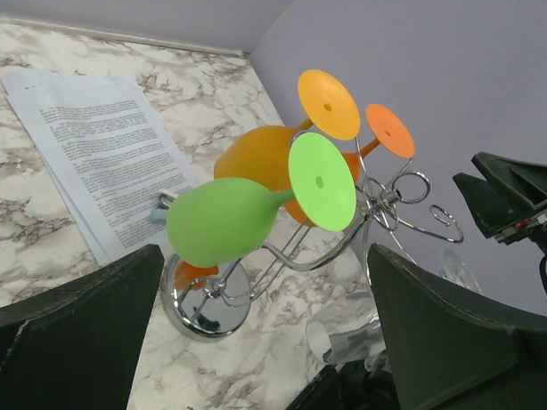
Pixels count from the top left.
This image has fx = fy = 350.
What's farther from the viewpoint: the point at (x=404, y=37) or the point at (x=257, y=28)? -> the point at (x=257, y=28)
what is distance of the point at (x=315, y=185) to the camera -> 25.3 cm.
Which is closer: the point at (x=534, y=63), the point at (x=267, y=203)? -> Going with the point at (x=267, y=203).
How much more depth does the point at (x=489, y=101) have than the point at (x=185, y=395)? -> The gap is 17.9 cm.
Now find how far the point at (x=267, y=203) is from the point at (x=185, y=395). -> Around 31.6 cm, point to point.
